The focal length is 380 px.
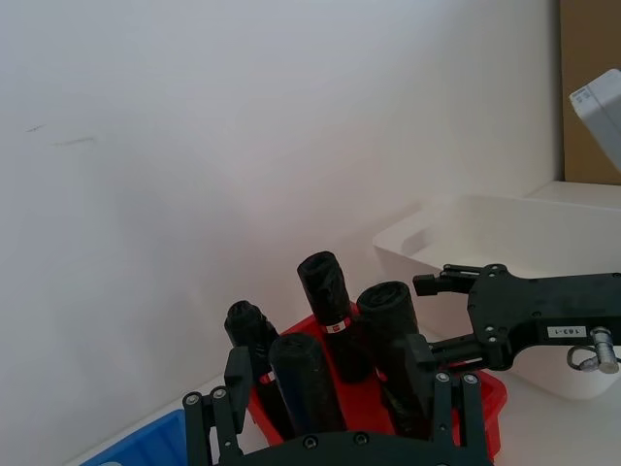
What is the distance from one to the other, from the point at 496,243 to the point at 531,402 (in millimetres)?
266

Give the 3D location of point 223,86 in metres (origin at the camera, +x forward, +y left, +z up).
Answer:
(0.477, 0.111, 0.176)

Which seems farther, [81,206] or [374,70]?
[374,70]

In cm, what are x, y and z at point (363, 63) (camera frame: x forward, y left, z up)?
(56.4, -7.6, 24.3)

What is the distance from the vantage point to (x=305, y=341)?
0.285 m

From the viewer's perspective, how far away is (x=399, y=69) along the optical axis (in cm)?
59.6

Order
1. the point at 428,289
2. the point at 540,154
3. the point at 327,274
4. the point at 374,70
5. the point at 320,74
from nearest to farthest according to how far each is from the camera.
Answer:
the point at 428,289 < the point at 327,274 < the point at 320,74 < the point at 374,70 < the point at 540,154

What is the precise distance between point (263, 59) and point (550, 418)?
50.5 cm

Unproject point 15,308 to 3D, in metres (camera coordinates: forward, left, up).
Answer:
(0.414, 0.325, -0.088)

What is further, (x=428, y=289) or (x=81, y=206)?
(x=81, y=206)

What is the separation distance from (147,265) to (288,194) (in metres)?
0.208

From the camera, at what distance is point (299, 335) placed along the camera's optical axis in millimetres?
292

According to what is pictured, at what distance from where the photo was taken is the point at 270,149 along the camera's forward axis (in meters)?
0.521

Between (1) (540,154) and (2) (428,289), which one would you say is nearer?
(2) (428,289)

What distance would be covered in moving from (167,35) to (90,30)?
0.255ft

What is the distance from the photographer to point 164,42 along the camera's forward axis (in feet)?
1.433

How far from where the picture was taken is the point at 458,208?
60.2cm

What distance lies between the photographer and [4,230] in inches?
15.64

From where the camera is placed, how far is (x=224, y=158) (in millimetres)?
495

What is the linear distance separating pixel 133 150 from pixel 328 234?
29.4cm

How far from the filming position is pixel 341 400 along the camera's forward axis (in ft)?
1.440

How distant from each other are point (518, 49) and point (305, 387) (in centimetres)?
74.4

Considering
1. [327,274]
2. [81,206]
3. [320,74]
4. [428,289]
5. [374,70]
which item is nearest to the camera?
[428,289]
